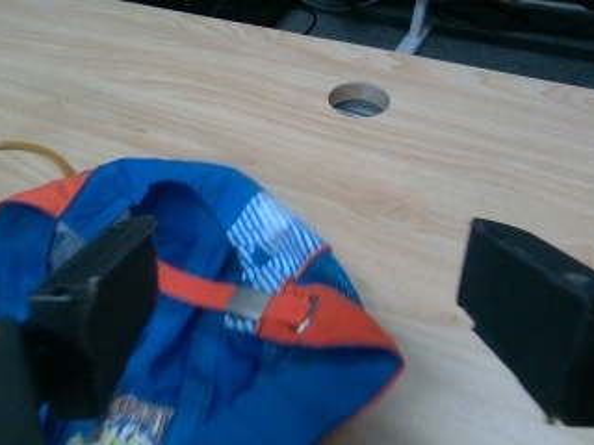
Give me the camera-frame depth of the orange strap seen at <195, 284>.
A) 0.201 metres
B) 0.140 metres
A) 0.201 metres
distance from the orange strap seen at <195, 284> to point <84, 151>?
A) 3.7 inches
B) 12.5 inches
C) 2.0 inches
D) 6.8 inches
D) 6.8 inches
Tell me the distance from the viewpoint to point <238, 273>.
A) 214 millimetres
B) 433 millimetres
A) 214 millimetres
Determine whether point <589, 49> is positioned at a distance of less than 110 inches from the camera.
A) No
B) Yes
B) Yes
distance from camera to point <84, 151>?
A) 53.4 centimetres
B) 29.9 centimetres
B) 29.9 centimetres
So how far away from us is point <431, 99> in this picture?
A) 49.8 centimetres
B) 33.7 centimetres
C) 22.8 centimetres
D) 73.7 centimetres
B) 33.7 centimetres
